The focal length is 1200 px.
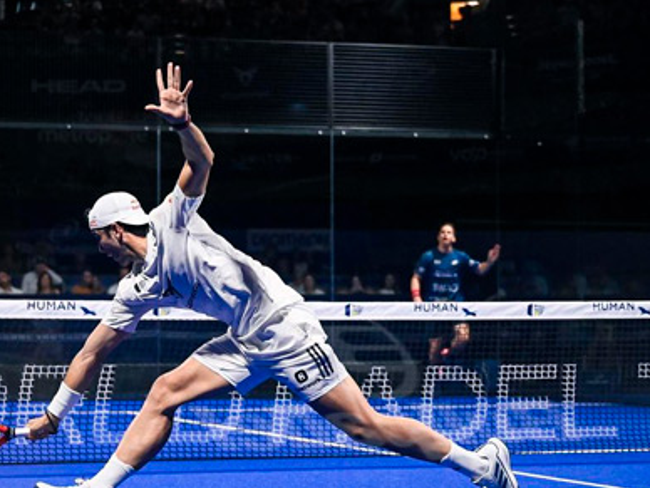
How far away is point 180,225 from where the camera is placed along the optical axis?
18.1 ft

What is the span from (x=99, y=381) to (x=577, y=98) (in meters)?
7.40

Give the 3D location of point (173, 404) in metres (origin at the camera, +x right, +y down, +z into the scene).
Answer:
(-0.73, 0.77, 5.72)

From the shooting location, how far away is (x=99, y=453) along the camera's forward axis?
876 centimetres

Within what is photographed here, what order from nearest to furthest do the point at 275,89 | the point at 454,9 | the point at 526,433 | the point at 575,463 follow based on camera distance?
1. the point at 575,463
2. the point at 526,433
3. the point at 275,89
4. the point at 454,9

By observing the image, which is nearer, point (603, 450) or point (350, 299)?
point (603, 450)

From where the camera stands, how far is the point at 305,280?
14736mm

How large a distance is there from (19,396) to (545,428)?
5.91 m

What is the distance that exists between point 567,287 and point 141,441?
10.2 meters

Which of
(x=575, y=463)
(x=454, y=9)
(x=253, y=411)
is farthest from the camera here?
(x=454, y=9)

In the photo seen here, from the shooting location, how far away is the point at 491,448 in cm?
594

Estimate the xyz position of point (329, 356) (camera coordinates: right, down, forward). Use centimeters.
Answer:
(2, 53, 570)

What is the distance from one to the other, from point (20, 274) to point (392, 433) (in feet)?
30.7

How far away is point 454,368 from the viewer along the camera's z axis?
1339 cm

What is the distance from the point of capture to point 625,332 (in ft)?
43.2

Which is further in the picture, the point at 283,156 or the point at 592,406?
the point at 283,156

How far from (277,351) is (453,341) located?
7.34 m

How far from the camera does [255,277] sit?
573 cm

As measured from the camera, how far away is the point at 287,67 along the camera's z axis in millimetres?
14406

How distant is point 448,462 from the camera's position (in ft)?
19.2

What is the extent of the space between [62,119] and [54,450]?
6.10 metres

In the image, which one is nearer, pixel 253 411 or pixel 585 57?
pixel 253 411

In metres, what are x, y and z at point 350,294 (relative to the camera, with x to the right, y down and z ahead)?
(0.32, 0.62, 14.83)
